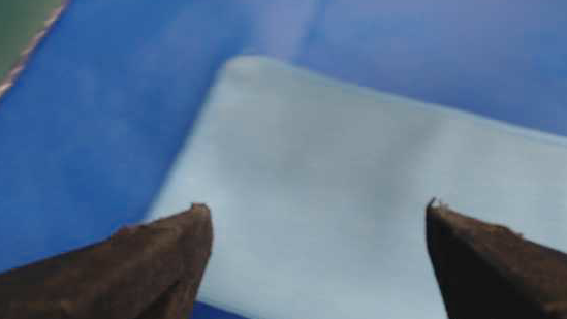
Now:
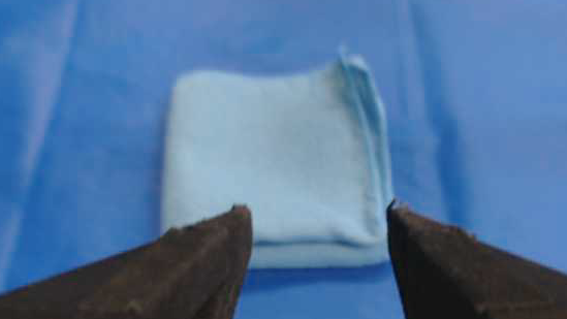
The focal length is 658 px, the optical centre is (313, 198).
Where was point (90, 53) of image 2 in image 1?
[343, 16]
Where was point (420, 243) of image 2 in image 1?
on the gripper
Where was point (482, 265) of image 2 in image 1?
on the gripper
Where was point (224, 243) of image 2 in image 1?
on the gripper
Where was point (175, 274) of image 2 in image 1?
on the gripper
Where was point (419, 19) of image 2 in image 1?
out of view
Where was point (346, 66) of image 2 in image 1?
out of view
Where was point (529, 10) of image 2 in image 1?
out of view
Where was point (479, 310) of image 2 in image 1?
on the gripper
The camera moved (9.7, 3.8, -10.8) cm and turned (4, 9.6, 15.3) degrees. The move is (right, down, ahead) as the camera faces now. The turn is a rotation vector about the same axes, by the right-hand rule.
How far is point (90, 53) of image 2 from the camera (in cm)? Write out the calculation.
In image 1: (343, 16)
Lens distortion: small
With the camera's turn undone = (343, 16) rotated by (-4, -9.6, -15.3) degrees = (191, 75)
Parallax in x = 191 - 90 = 101 px
Pixels from centre = 191 - 313 = -122 px
Depth = (focal length * move right - pixels from centre * move ahead) / parallax = (658 * 9.7 - (-122) * (-10.8)) / 101 = (6382.6 - 1317.6) / 101 = 5065 / 101 = 50.1 cm
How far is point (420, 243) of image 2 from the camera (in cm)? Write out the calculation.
In image 1: it moves with the camera, so can't triangulate
Depth by eye ≈ 13.0 cm
